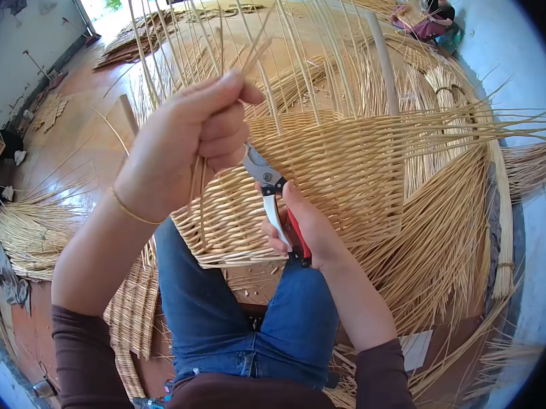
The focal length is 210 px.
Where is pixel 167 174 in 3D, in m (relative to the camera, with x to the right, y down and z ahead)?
(-0.069, -0.020, 0.125)

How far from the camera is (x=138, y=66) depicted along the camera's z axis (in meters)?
1.253

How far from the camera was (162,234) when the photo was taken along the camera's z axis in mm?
391

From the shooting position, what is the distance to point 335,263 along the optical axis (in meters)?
0.265

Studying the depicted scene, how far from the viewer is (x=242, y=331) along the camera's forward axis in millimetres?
410

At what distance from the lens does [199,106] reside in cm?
12.2

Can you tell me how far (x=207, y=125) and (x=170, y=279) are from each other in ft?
1.169

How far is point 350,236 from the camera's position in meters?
0.347

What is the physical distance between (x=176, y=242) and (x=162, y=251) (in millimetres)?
45

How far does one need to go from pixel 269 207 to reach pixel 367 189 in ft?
0.523

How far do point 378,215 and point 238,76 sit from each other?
0.308m

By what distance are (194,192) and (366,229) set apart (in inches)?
11.65

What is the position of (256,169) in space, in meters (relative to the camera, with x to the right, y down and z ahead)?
(-0.022, -0.047, 0.282)

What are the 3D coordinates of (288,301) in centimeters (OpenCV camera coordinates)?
(3.5, 20.6, 41.3)

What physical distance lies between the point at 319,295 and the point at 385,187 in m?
0.243

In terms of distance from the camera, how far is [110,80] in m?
1.153

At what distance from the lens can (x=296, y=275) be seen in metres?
0.428

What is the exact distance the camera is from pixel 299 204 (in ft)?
0.851
